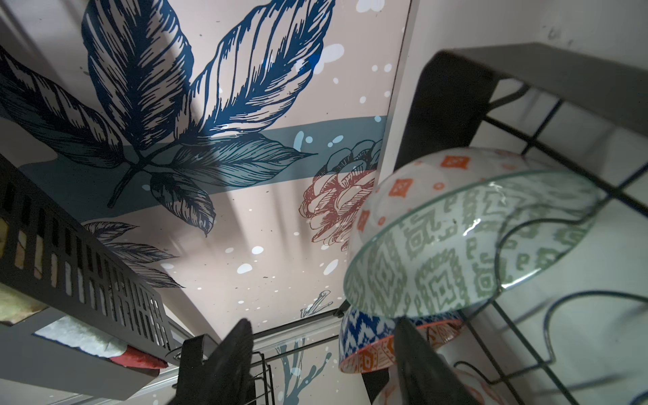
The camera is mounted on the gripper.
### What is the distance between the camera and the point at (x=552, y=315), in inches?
4.9 in, roughly.

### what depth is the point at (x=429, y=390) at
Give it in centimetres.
Looks like 6.3 cm.

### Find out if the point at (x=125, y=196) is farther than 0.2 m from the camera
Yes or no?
Yes

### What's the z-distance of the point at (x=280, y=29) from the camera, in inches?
It's roughly 8.8 in from the lens.

